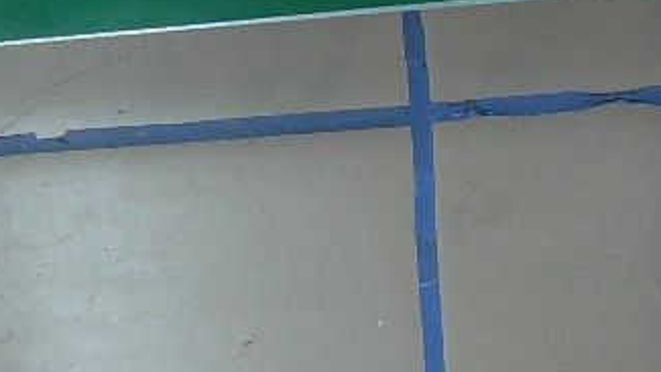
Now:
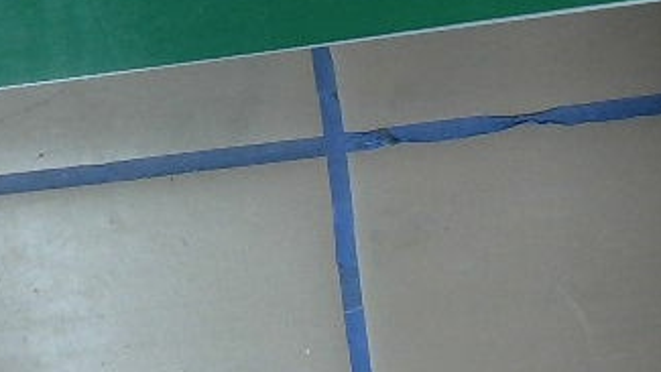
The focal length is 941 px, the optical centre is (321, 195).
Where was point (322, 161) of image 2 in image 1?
[406, 131]
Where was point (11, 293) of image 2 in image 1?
[80, 251]
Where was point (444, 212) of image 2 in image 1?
[527, 188]
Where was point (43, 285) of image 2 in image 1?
[114, 244]
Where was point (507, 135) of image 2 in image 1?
[595, 112]
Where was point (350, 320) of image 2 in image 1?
[425, 293]
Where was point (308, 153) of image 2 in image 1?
[392, 122]
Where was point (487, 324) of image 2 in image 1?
[563, 303]
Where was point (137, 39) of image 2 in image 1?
out of view
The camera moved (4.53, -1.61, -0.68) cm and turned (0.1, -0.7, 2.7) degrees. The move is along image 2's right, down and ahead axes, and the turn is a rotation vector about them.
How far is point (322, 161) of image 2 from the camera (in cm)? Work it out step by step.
In image 1: (406, 131)
Lens distortion: small
Without the rotation = (406, 131) rotated by (-0.1, 0.7, -2.7) degrees = (415, 128)
Shift in x = 415 - 322 = 93 px
Pixels from centre = 415 - 321 = 94 px
Depth = (focal length * move right - pixels from centre * move ahead) / shift = (941 * 4.53 - 94 * (-0.68)) / 93 = (4262.73 - (-63.92)) / 93 = 4326.65 / 93 = 46.5 cm
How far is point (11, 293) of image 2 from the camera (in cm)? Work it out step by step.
In image 1: (80, 251)
Lens distortion: small
Without the rotation = (80, 251) rotated by (-0.1, 0.7, -2.7) degrees = (95, 263)
Shift in x = 95 - 11 = 84 px
Pixels from centre = 95 - 321 = -226 px
Depth = (focal length * move right - pixels from centre * move ahead) / shift = (941 * 4.53 - (-226) * (-0.68)) / 84 = (4262.73 - 153.68) / 84 = 4109.05 / 84 = 48.9 cm
